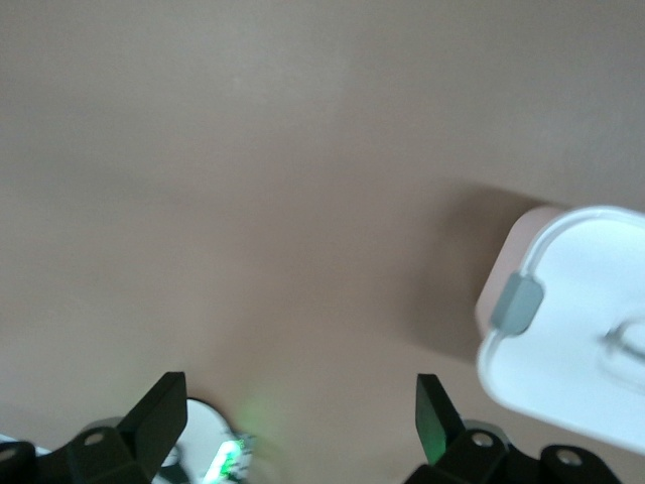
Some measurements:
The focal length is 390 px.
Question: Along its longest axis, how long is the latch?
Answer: Approx. 6.9 cm

